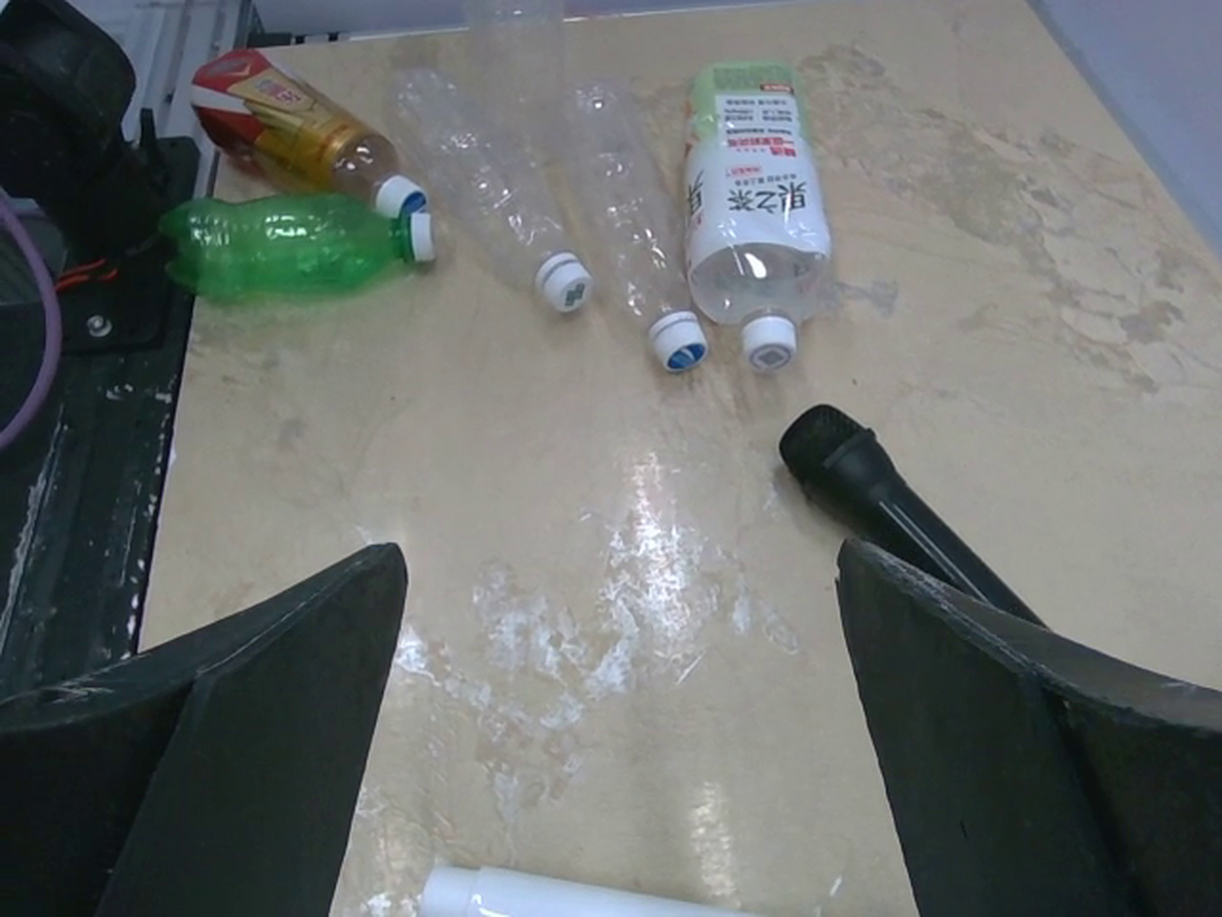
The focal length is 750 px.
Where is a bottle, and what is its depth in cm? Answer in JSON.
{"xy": [757, 224], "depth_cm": 42.8}
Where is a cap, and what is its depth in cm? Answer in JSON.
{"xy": [676, 335], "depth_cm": 44.0}
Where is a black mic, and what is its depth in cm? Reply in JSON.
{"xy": [846, 472], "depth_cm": 38.4}
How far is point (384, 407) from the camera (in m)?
0.45
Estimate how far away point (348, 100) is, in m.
0.60
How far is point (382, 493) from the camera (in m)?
0.42
